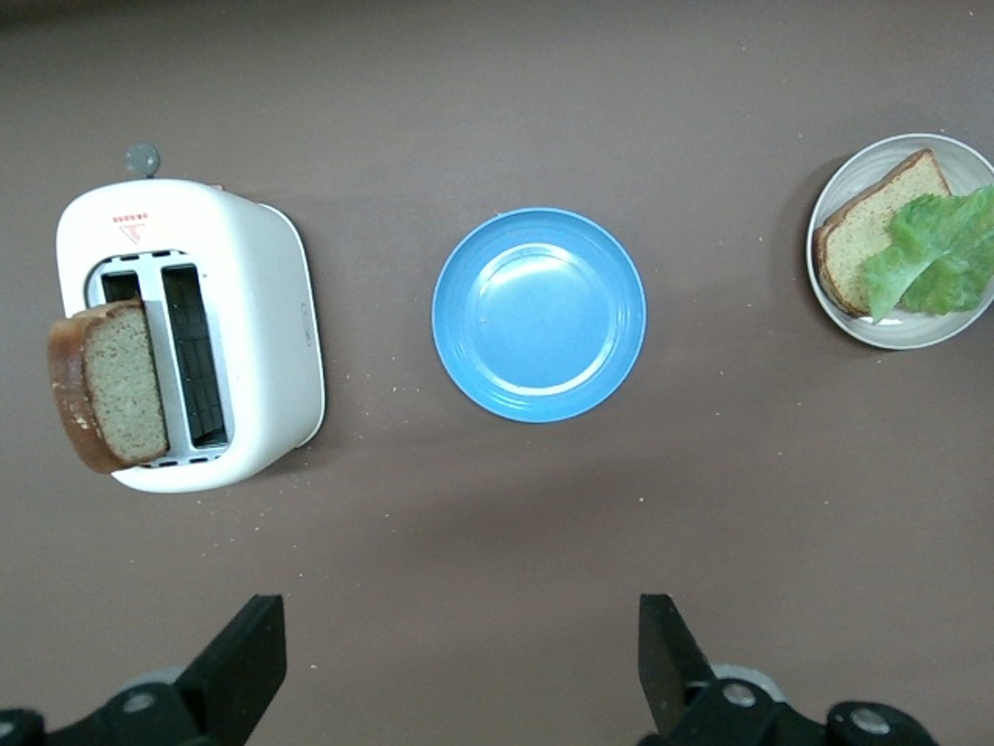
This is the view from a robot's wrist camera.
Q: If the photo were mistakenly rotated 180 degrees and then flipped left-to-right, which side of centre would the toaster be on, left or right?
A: Left.
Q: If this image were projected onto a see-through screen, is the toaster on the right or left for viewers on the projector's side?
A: Left.
